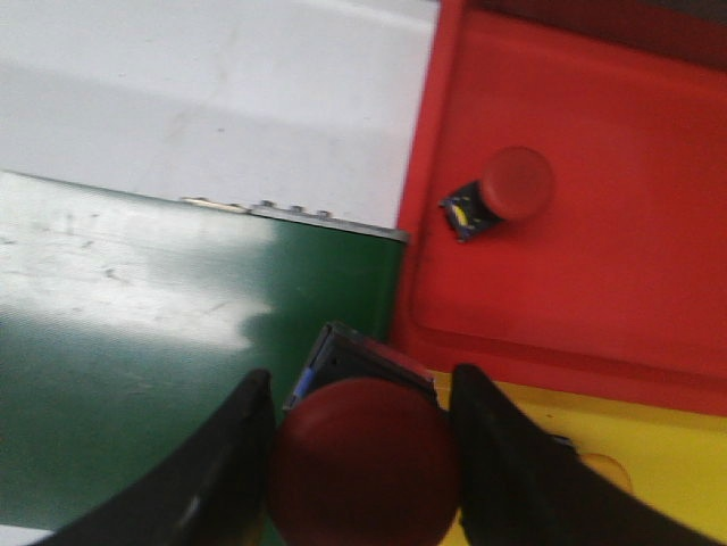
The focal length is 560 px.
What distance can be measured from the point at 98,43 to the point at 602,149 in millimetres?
322

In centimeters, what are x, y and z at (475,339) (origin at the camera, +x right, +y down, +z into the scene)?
(6.8, 4.7, 33.1)

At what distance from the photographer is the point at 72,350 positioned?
0.813ft

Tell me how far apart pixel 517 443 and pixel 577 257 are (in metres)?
0.299

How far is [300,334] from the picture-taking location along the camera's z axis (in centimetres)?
26.3

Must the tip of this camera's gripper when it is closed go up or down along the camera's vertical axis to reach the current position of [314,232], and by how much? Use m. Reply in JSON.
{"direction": "up", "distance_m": 0.045}

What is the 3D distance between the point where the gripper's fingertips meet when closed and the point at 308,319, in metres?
0.150

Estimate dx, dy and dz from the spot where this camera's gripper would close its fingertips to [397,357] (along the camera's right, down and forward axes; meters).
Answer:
(0.007, -0.005, 0.036)

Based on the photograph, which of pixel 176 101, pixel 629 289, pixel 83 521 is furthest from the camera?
pixel 629 289

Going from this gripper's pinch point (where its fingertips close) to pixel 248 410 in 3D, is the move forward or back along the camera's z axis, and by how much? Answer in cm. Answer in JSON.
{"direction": "back", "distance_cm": 2.3}

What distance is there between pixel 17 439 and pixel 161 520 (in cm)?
21.9

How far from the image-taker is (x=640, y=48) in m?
0.380

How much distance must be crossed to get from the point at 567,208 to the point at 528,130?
0.057 metres

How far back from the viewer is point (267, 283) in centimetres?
26.3

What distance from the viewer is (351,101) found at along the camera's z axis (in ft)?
1.157

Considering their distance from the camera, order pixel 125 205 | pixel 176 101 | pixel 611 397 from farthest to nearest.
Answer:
1. pixel 176 101
2. pixel 611 397
3. pixel 125 205

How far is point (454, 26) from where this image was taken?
1.102ft

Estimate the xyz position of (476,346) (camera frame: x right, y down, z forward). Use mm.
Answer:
(67, 49, 319)

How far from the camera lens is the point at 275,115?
13.56 inches

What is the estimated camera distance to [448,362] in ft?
1.000

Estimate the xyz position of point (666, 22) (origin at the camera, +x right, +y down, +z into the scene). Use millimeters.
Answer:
(191, -148, 351)

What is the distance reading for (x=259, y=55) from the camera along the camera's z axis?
348 millimetres

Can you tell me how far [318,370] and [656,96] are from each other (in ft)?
1.143

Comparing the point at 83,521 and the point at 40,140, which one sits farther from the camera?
the point at 40,140

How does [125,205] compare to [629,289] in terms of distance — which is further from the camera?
[629,289]

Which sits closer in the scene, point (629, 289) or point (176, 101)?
point (176, 101)
